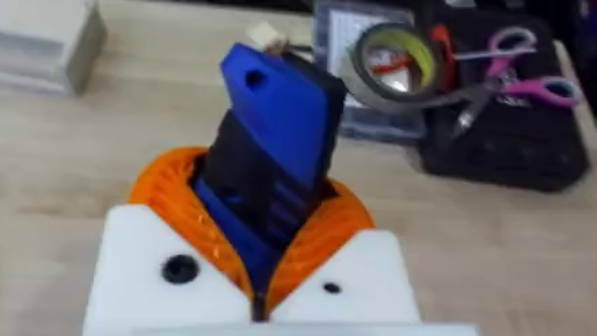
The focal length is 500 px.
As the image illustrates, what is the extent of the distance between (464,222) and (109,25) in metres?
0.492

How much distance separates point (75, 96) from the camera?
554 millimetres

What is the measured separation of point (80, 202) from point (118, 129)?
95mm

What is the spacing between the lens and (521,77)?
23.86 inches

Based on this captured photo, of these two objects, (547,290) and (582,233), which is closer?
(547,290)

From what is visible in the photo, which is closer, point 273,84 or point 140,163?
point 273,84

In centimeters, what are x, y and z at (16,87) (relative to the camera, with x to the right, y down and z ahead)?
(-32.6, -9.3, 54.4)

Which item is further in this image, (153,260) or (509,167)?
(509,167)

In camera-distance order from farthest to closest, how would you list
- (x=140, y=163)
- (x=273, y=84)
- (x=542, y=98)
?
1. (x=542, y=98)
2. (x=140, y=163)
3. (x=273, y=84)

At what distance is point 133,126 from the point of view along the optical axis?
55.0 centimetres

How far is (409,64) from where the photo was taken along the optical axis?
0.610m

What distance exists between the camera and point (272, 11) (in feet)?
5.767

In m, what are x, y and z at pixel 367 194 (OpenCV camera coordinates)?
(0.075, 0.029, 0.563)

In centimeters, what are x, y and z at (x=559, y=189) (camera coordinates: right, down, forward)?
(29.3, 2.3, 59.4)

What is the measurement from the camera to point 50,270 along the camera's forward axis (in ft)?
1.510

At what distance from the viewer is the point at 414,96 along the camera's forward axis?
56.0cm

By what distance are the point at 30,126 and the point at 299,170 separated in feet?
1.520

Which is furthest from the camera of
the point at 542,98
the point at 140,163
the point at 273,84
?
the point at 542,98

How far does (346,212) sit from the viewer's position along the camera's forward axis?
17.7 cm

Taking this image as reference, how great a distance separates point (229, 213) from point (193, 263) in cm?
3.5

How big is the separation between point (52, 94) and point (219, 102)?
19.4 cm

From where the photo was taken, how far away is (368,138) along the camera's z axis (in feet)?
1.938

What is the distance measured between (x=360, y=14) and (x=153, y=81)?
28.1 centimetres
